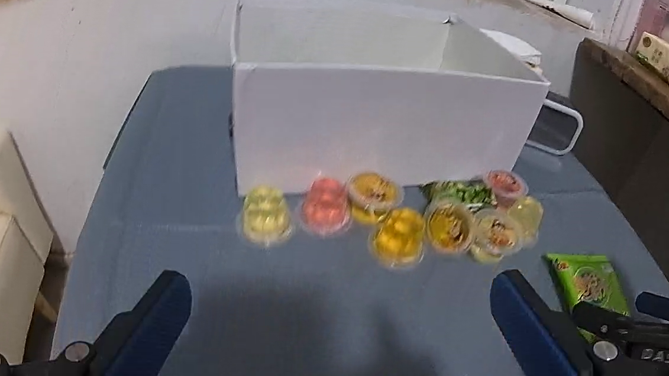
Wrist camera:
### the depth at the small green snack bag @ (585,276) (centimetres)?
Around 25.5 centimetres.

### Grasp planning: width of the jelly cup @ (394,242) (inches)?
About 1.5 inches.

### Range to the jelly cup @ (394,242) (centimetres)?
Roughly 26.7 centimetres.

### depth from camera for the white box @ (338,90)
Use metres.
It's about 0.253 metres away.

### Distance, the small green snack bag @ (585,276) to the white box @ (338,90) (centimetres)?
I'd say 26.0 centimetres.

